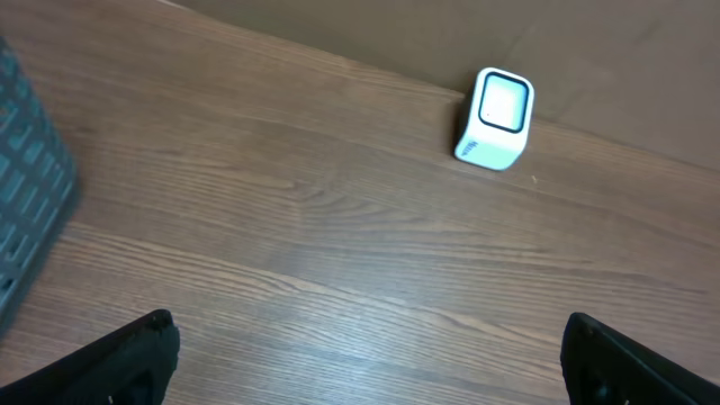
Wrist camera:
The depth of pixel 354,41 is 596mm.
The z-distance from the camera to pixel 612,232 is 564mm.
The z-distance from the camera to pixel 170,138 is 469mm.
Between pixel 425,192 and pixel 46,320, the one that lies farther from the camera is pixel 425,192.
